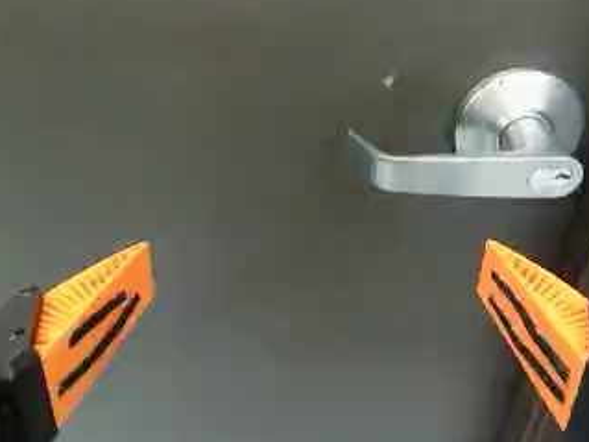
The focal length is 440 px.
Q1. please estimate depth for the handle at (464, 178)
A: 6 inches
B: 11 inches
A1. B

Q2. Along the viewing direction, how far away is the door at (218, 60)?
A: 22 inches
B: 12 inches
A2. B

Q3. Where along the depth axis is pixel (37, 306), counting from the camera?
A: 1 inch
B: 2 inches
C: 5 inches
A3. C

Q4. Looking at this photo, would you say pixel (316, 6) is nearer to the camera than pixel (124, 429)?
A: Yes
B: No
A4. A

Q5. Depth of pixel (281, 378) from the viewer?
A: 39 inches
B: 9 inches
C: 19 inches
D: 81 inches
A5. C

